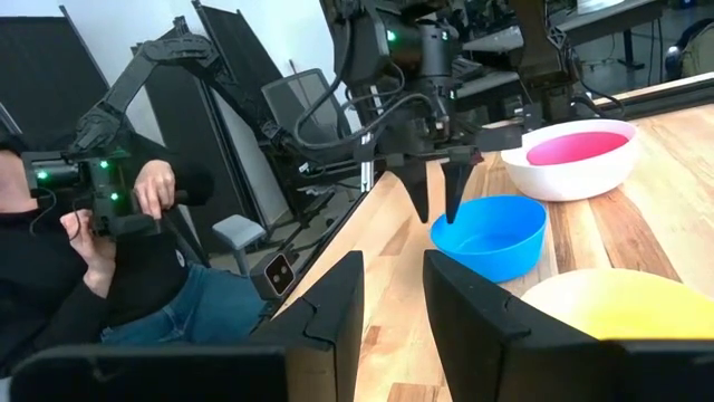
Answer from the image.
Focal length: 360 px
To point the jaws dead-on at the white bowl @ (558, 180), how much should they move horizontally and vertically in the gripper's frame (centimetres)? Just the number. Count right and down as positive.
+23.0, +7.2

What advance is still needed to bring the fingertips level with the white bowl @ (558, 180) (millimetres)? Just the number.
323

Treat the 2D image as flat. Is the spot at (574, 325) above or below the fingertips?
below

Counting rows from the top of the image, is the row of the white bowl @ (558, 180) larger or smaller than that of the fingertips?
smaller

